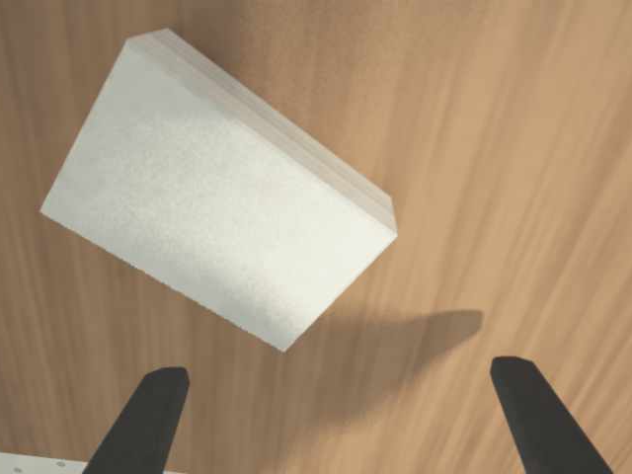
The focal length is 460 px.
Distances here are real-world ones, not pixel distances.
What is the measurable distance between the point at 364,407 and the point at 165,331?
47 mm

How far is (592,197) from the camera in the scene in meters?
0.077

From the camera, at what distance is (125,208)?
6.7 centimetres

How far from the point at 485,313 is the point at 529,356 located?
1.6 centimetres

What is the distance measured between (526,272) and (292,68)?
56mm

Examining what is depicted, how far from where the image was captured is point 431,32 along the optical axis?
66mm

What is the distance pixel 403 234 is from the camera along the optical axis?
0.271ft

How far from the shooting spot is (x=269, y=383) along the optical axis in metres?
0.103

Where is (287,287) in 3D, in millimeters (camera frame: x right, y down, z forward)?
(-4, 8, 72)

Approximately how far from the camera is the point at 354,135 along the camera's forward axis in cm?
7.4

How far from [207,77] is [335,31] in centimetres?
2.0

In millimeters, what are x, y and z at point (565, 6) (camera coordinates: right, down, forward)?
(35, -33, 63)

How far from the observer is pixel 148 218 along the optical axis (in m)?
0.067

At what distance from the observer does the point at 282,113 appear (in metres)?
0.073

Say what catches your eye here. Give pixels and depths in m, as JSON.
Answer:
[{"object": "block", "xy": [217, 193], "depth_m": 0.064}]
